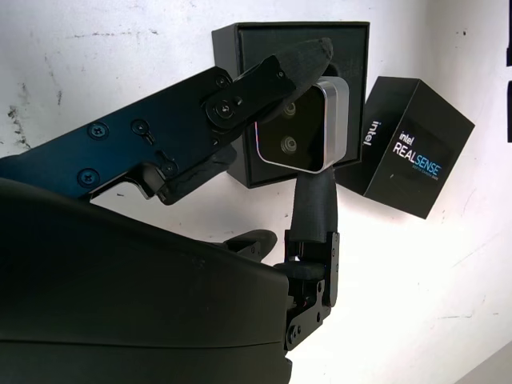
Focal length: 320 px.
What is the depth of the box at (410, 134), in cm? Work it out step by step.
Actual span: about 9.2 cm
Opposite edges: (380, 202), (431, 89)
Span in the image = sqrt((431 - 380)^2 + (202 - 89)^2) = 124 px
Distance = focal length * actual span / span in the image = 320 * 9.2 / 124 = 23.7 cm
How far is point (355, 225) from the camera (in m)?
0.296
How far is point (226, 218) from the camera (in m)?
0.226
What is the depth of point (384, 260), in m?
0.339
